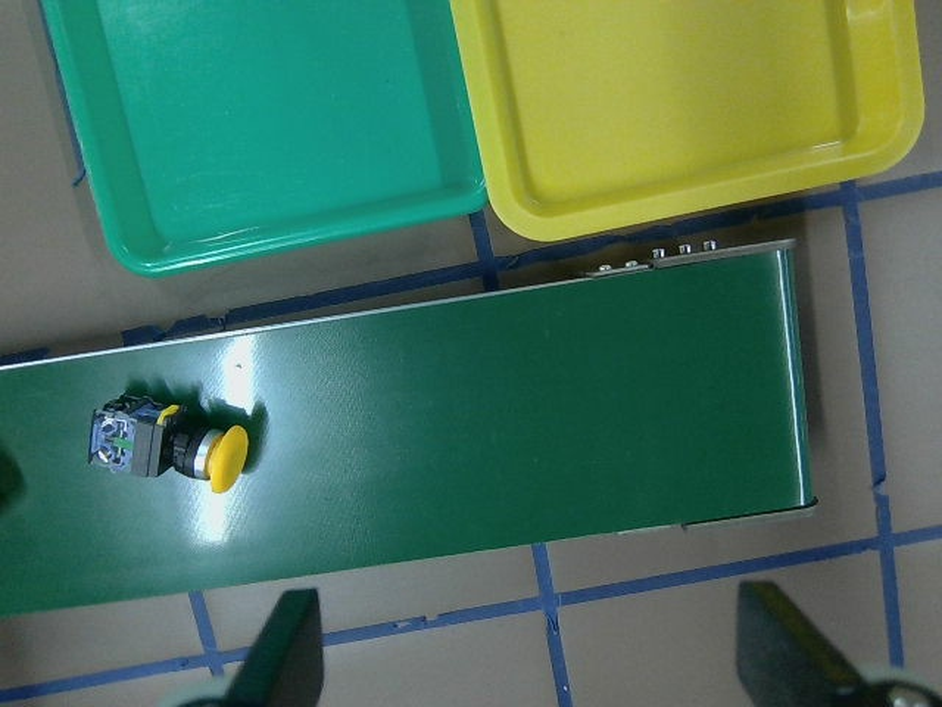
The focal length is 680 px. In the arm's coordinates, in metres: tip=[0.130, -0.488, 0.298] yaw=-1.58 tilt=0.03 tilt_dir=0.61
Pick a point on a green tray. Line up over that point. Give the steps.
Green tray: at (246, 128)
Spot straight below the gripper: (504, 419)
Gap right in the picture ~ -0.160 m
Gap up in the picture ~ 0.182 m
Picture right, in the arm's axes = (cos(yaw), sin(yaw)) = (cos(-1.58), sin(-1.58)) = (-0.009, -1.000)
Picture up, in the arm's axes = (-sin(yaw), cos(yaw)) = (1.000, -0.009)
Move = gap right * picture right + gap up * picture up = -0.160 * (-0.009, -1.000) + 0.182 * (1.000, -0.009) = (0.183, 0.158) m
Target = tip + move = (0.130, -0.488) + (0.183, 0.158) = (0.313, -0.330) m
Length of the move = sqrt(0.183**2 + 0.158**2) = 0.242 m
Already lined up (within 0.02 m)? 0.242 >= 0.02, so no
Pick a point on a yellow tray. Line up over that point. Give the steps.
Yellow tray: at (623, 111)
Spot straight below the gripper: (504, 419)
Gap right in the picture ~ 0.081 m
Gap up in the picture ~ 0.186 m
Picture right, in the arm's axes = (cos(yaw), sin(yaw)) = (cos(-1.58), sin(-1.58)) = (-0.009, -1.000)
Picture up, in the arm's axes = (-sin(yaw), cos(yaw)) = (1.000, -0.009)
Move = gap right * picture right + gap up * picture up = 0.081 * (-0.009, -1.000) + 0.186 * (1.000, -0.009) = (0.185, -0.083) m
Target = tip + move = (0.130, -0.488) + (0.185, -0.083) = (0.315, -0.571) m
Length of the move = sqrt(0.185**2 + (-0.083)**2) = 0.203 m
Already lined up (within 0.02 m)? 0.203 >= 0.02, so no
